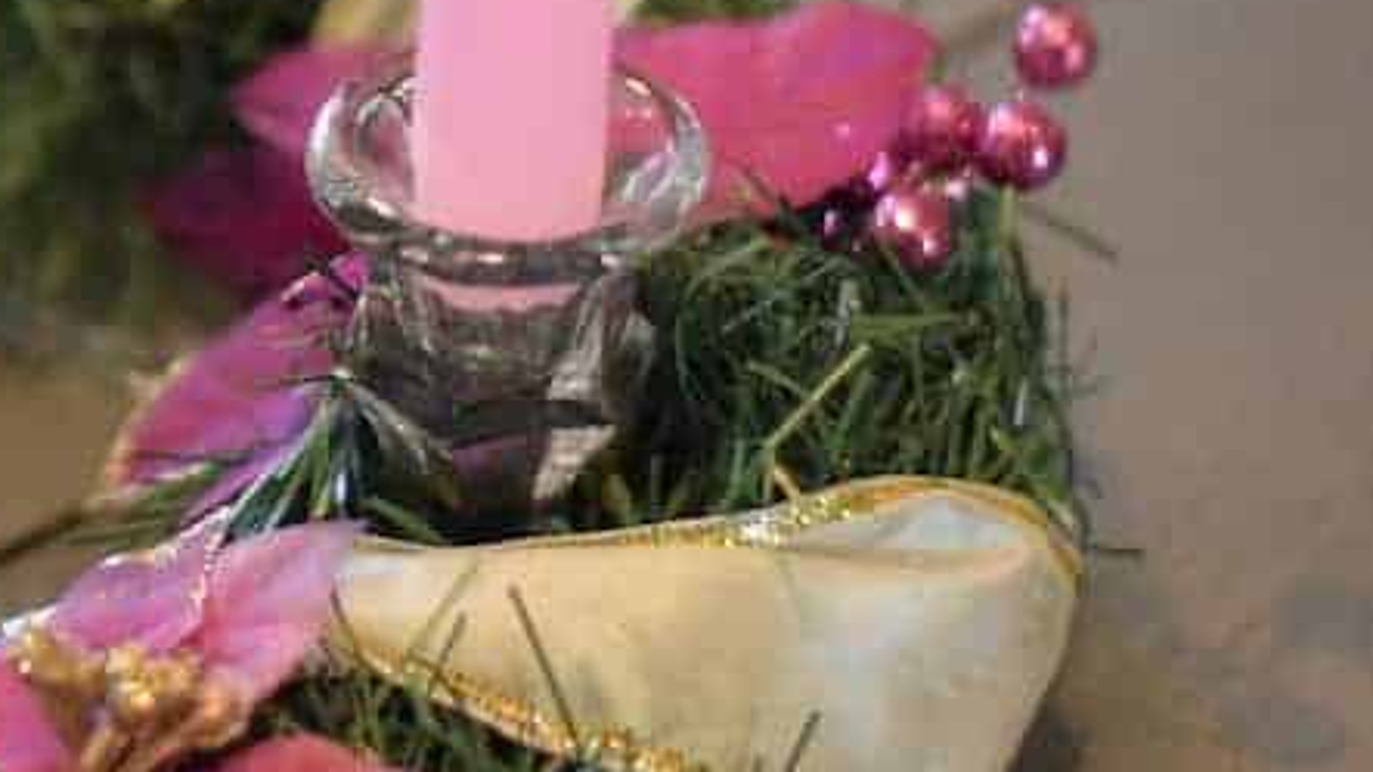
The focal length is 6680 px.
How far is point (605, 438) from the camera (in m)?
0.803
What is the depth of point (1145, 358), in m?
0.930
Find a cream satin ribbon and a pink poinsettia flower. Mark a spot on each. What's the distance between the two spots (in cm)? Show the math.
Cream satin ribbon: at (757, 668), depth ≈ 78.0 cm
Pink poinsettia flower: at (723, 72), depth ≈ 85.7 cm
Difference in the image plane ≈ 7.3 cm
Depth difference = 85.7 - 78.0 = 7.7 cm
Total distance = sqrt(difference in the image plane^2 + depth difference^2) = sqrt(7.3^2 + 7.7^2) = 10.6 cm
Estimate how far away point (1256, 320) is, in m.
0.935
